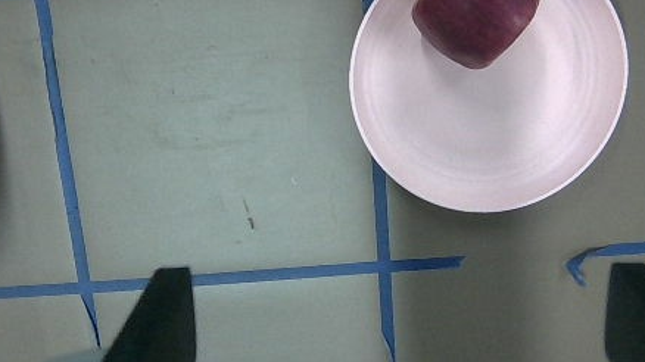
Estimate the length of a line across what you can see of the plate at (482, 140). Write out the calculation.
Actual size ≈ 19.4 cm
Edges: (349, 73), (626, 73)
Apparent size = 626 - 349 = 277 px
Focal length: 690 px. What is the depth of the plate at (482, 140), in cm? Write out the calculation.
Depth = focal length * actual size / apparent size = 690 * 19.4 / 277 = 48.3 cm
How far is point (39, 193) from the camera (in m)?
0.526
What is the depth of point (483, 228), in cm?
53.4
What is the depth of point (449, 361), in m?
0.558
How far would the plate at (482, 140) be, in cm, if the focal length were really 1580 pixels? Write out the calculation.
Depth = focal length * actual size / apparent size = 1580 * 19.4 / 277 = 110.7 cm
